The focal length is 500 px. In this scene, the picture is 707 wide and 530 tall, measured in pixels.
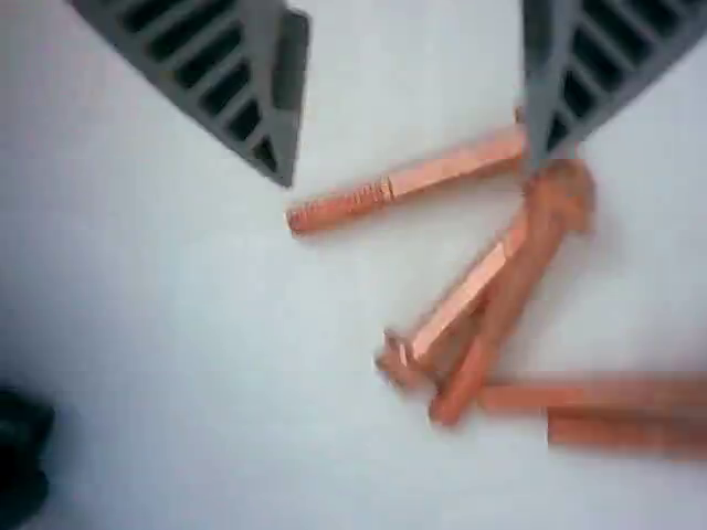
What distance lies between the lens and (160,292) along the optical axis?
0.280 m

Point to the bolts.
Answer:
(498, 286)

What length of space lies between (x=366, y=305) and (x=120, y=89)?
0.611ft

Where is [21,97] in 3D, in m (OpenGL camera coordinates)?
(-0.190, 0.096, -0.286)

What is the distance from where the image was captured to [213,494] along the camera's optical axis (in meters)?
0.271

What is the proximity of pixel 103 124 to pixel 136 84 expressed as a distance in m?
0.029

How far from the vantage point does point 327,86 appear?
28.3 centimetres

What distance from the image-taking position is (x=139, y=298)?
0.917ft

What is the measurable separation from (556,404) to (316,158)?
0.608 ft

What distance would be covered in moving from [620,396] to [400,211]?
0.497 ft

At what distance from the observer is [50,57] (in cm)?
28.7

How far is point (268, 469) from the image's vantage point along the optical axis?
273 millimetres

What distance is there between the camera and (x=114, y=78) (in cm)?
28.6

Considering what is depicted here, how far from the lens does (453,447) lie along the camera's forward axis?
274 mm

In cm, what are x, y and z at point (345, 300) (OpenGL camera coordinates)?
(-0.4, -2.0, -27.9)
